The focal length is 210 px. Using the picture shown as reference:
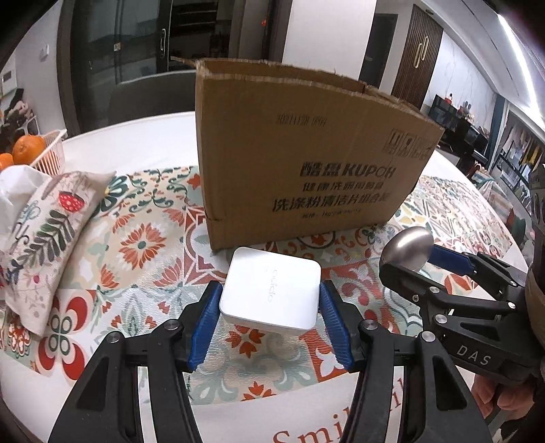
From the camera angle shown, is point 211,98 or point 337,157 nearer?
point 211,98

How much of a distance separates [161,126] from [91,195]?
278 millimetres

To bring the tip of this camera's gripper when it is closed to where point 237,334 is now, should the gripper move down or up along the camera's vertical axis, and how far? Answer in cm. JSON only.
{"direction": "down", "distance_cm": 4.3}

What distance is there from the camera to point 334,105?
10.7 cm

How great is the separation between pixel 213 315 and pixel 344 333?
0.064m

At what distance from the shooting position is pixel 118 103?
0.411m

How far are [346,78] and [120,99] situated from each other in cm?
61.0

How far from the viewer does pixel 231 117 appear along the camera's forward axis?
9.9 centimetres

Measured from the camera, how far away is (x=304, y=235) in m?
0.215

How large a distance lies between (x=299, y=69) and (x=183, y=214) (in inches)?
8.68

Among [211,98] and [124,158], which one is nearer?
[211,98]

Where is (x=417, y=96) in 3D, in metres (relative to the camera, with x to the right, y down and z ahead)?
(2.022, -1.849, 1.872)

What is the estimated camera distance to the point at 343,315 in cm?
8.4

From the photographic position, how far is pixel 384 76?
1884mm

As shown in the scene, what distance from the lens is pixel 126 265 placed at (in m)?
0.165

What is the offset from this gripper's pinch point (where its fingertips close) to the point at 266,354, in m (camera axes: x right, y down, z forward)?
(-0.002, 0.056, 0.005)

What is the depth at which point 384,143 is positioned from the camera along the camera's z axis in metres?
0.138

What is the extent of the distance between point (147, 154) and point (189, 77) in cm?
34.6

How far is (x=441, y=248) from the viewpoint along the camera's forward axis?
139 millimetres

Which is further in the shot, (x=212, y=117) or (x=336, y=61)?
(x=336, y=61)

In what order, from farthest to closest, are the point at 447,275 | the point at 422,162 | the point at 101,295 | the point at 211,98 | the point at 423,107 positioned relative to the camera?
the point at 423,107 > the point at 447,275 > the point at 422,162 > the point at 101,295 > the point at 211,98

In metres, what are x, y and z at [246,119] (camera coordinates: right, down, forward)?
(-0.013, -0.062, 0.102)

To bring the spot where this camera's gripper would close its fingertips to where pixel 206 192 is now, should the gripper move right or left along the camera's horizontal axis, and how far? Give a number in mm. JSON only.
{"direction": "left", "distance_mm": 43}

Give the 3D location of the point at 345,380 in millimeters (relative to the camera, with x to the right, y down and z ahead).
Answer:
(59, 115, 125)

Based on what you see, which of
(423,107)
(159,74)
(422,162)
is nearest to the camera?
(422,162)

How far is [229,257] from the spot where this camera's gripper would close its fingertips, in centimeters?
7.0
